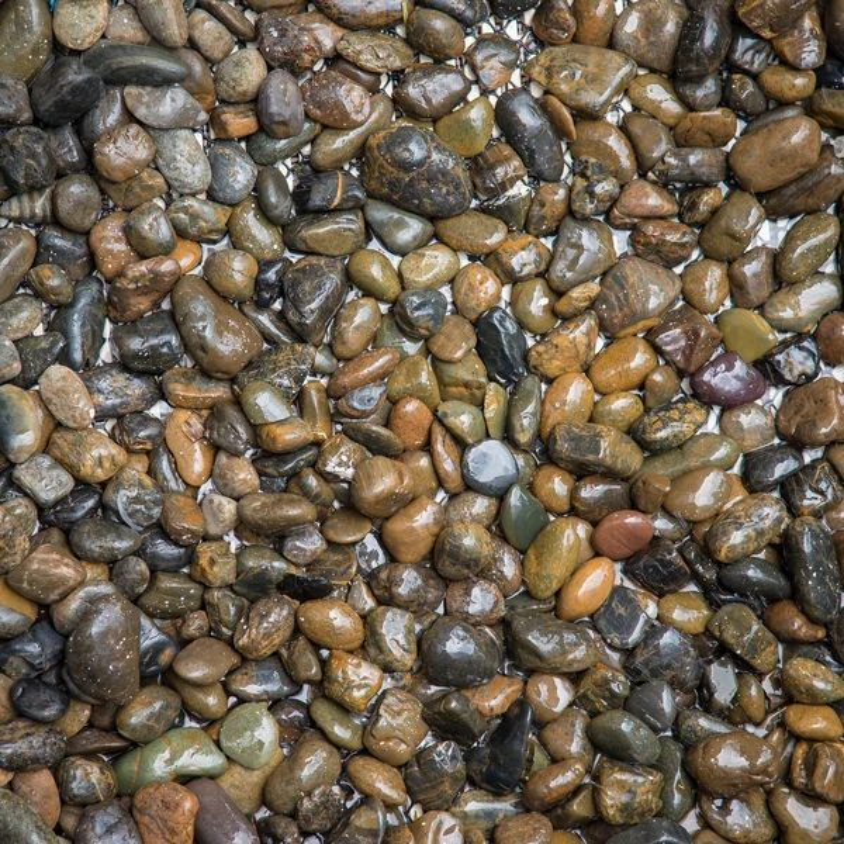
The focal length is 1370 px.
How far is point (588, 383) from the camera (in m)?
0.647
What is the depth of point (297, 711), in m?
0.623
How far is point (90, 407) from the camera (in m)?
0.610
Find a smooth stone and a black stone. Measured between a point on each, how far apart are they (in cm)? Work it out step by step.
Smooth stone: at (169, 760), depth: about 60.1 cm
Black stone: at (813, 568), depth: about 62.9 cm
Difference in the image plane: about 30.2 cm
Depth difference = 62.9 - 60.1 = 2.8 cm
Total distance = sqrt(difference in the image plane^2 + depth difference^2) = sqrt(30.2^2 + 2.8^2) = 30.3 cm
